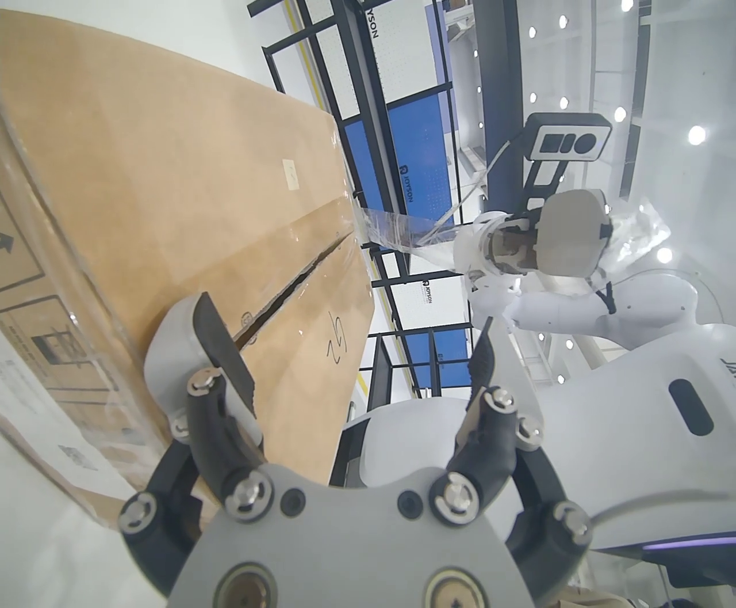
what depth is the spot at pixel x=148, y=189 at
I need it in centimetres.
9.6 centimetres

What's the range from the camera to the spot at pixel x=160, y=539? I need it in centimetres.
5.7 centimetres

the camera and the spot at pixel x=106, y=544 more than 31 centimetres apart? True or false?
false

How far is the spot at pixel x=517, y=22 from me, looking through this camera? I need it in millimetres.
509 millimetres

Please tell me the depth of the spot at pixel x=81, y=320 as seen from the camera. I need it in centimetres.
7.5 centimetres

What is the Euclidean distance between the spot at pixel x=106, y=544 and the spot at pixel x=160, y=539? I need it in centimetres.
21.8 centimetres

